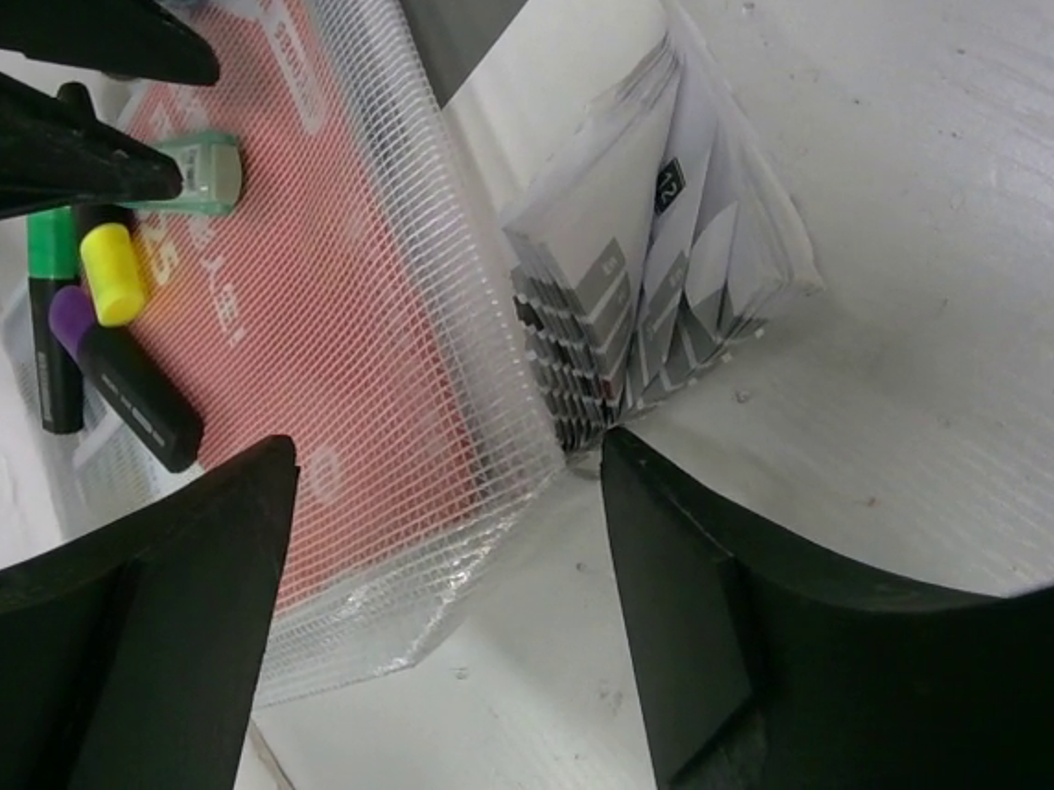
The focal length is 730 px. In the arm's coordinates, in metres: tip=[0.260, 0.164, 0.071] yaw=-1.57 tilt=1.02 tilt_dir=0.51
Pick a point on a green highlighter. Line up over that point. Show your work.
Green highlighter: pixel (205, 155)
Spot straight below the gripper: (572, 421)
Error right in the picture ≈ -0.119 m
Error up in the picture ≈ 0.081 m
Picture right, in the arm's axes = (cos(yaw), sin(yaw)) = (cos(-1.57), sin(-1.57)) = (0.001, -1.000)
Picture up, in the arm's axes = (-sin(yaw), cos(yaw)) = (1.000, 0.001)
Move = error right × picture right + error up × picture up = -0.119 × (0.001, -1.000) + 0.081 × (1.000, 0.001) = (0.081, 0.119) m
Goal = tip + move = (0.260, 0.164) + (0.081, 0.119) = (0.341, 0.283) m
Length of the move = √(0.081² + 0.119²) = 0.144 m
Lined up before the move (within 0.02 m)? 0.144 ≥ 0.02, so no
